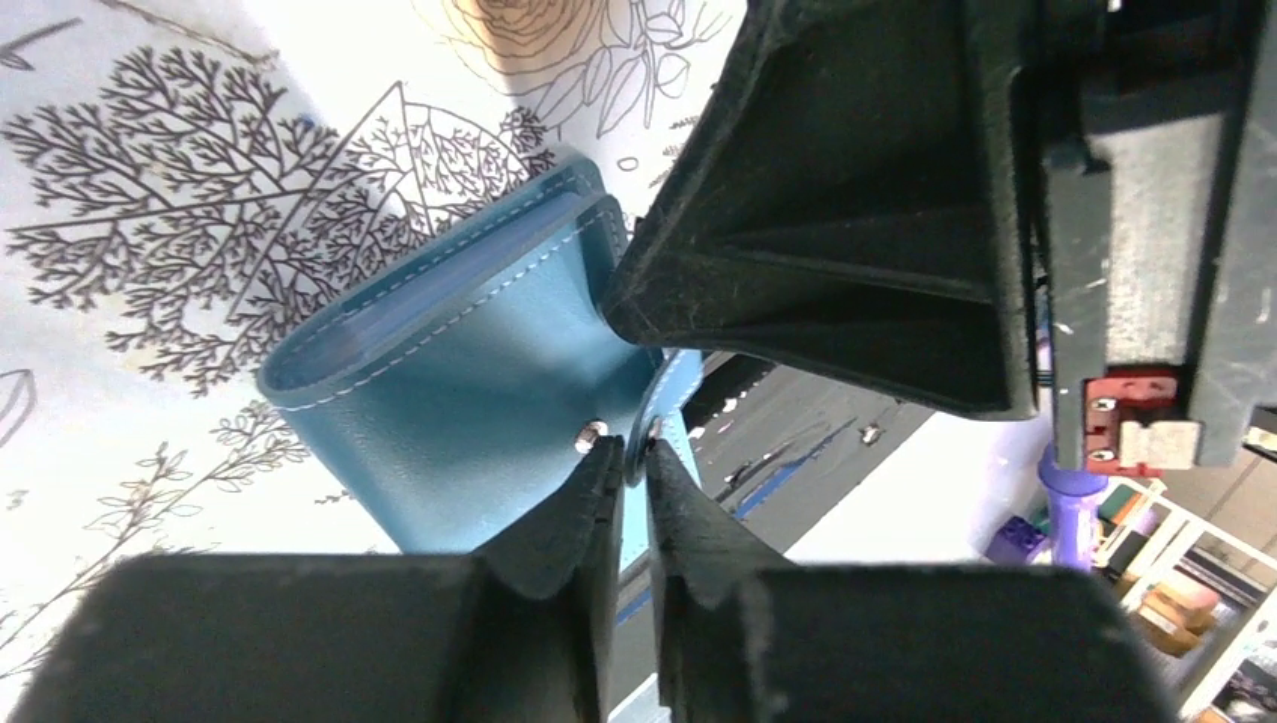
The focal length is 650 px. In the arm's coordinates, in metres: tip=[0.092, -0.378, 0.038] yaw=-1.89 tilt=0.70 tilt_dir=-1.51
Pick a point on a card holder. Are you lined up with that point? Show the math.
Card holder: pixel (440, 383)
Going straight down, the gripper lands at: (626, 445)
Gap right in the picture ~ -0.037 m
Gap up in the picture ~ 0.031 m
Picture right, in the arm's axes = (cos(yaw), sin(yaw)) = (cos(-1.89), sin(-1.89)) = (-0.314, -0.949)
Picture up, in the arm's axes = (-sin(yaw), cos(yaw)) = (0.949, -0.314)
Move = gap right * picture right + gap up * picture up = -0.037 * (-0.314, -0.949) + 0.031 * (0.949, -0.314) = (0.041, 0.025) m
Goal = tip + move = (0.092, -0.378) + (0.041, 0.025) = (0.133, -0.353) m
Length of the move = sqrt(0.041**2 + 0.025**2) = 0.048 m
Lined up (within 0.02 m)? 0.048 >= 0.02, so no
